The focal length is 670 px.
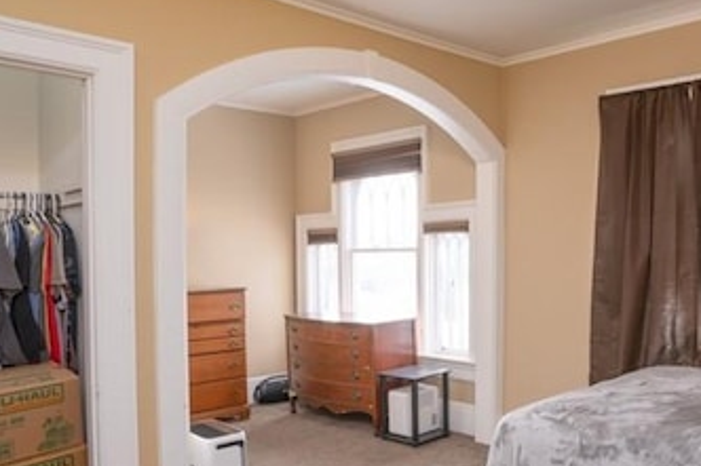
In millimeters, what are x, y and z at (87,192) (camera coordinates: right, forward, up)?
(-1048, 3005, 151)

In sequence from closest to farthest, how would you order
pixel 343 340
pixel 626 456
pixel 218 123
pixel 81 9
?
1. pixel 626 456
2. pixel 81 9
3. pixel 343 340
4. pixel 218 123

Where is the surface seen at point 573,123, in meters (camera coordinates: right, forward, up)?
(1.46, 4.23, 0.72)

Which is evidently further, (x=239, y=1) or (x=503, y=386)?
(x=503, y=386)

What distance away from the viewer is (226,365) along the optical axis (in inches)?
216

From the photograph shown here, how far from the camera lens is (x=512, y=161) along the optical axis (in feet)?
15.1

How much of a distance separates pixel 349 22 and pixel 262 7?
535mm

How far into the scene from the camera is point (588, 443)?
7.42ft

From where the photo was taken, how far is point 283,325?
6560 mm

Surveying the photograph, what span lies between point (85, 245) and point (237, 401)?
281cm

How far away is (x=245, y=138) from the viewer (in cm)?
646

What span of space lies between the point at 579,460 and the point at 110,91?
2.39 meters

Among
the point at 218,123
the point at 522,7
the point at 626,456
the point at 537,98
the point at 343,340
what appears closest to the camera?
the point at 626,456

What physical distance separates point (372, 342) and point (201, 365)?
4.42ft

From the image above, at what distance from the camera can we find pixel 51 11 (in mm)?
2948

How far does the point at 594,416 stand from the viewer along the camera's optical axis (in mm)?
2366

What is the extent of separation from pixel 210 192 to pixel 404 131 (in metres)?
1.83

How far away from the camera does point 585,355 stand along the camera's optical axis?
4060 millimetres

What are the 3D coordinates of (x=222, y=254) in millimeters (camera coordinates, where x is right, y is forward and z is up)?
(-1088, 6229, -206)

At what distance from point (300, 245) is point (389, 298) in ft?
4.04

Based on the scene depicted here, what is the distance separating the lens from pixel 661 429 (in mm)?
2152

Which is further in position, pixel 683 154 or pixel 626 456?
pixel 683 154

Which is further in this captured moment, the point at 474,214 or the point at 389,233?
the point at 389,233
